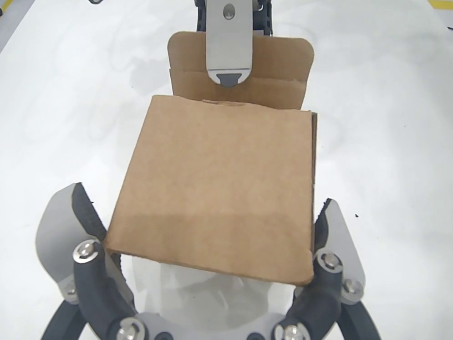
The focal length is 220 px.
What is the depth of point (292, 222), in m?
0.082
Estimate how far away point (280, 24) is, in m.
0.254
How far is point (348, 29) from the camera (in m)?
0.245
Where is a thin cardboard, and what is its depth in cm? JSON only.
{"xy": [216, 191], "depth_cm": 8.9}
